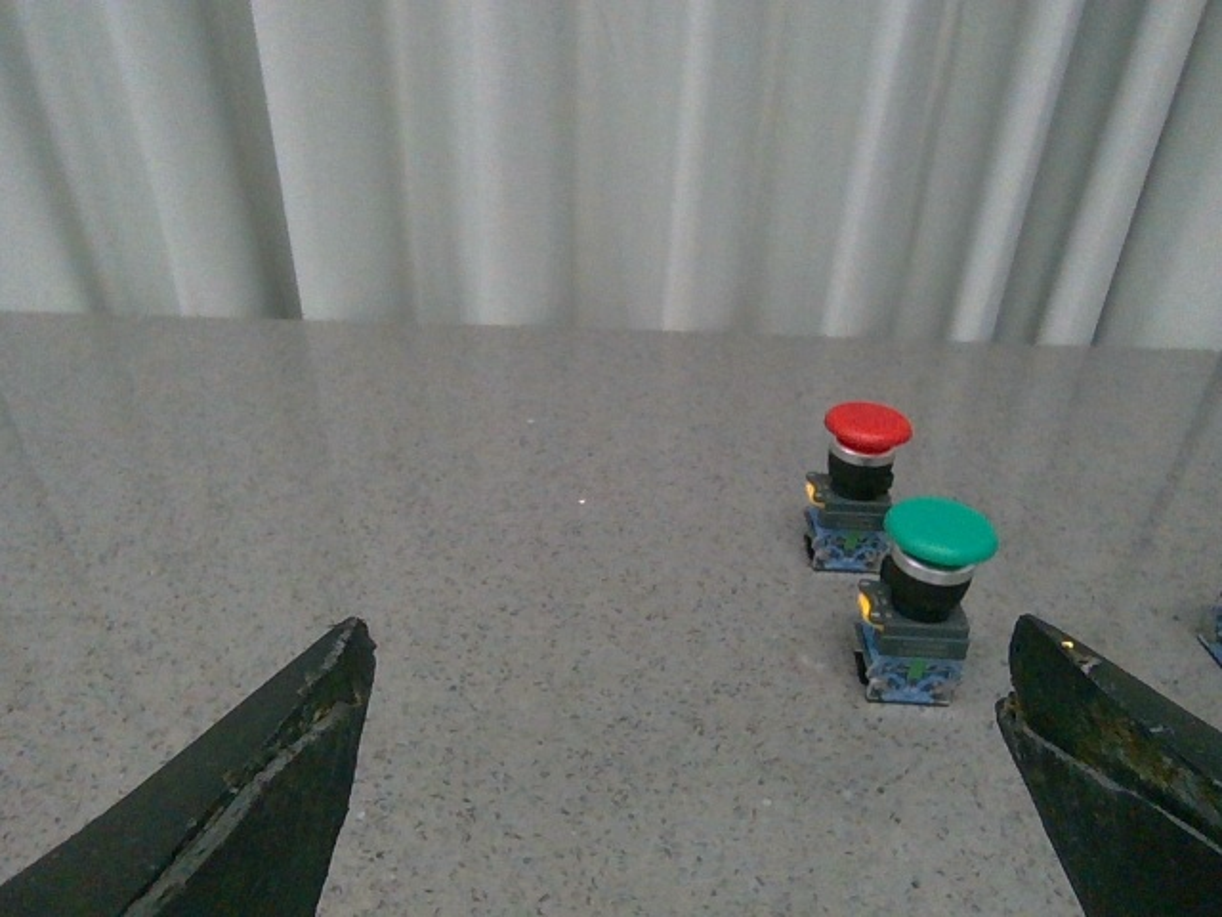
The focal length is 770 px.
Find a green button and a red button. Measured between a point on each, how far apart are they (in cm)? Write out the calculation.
Green button: at (936, 530), depth ≈ 26.1 cm
Red button: at (867, 428), depth ≈ 33.7 cm
Difference in the image plane ≈ 3.9 cm
Depth difference = 33.7 − 26.1 = 7.6 cm
Distance = √(difference in the image plane² + depth difference²) = √(3.9² + 7.6²) = 8.5 cm
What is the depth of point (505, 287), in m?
0.663
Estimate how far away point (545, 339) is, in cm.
66.1
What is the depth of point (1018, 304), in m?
0.678
